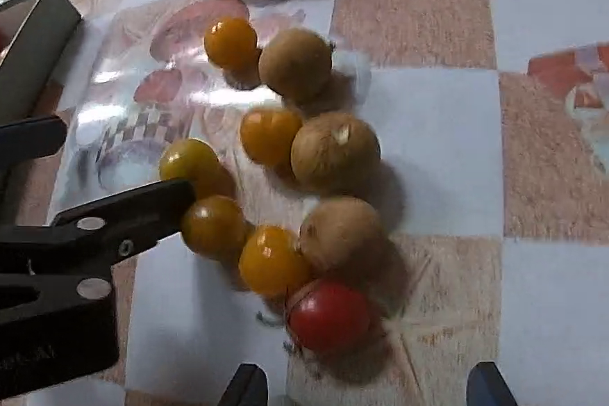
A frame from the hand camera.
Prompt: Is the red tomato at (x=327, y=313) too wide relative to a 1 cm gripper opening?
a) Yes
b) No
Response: a) Yes

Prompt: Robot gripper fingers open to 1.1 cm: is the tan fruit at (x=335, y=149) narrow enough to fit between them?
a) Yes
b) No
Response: b) No

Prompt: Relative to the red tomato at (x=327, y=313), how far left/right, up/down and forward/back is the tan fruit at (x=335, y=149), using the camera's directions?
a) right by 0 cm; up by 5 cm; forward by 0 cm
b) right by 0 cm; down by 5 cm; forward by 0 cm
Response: a) right by 0 cm; up by 5 cm; forward by 0 cm

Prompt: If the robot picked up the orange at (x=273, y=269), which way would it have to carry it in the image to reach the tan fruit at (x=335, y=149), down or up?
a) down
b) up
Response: b) up

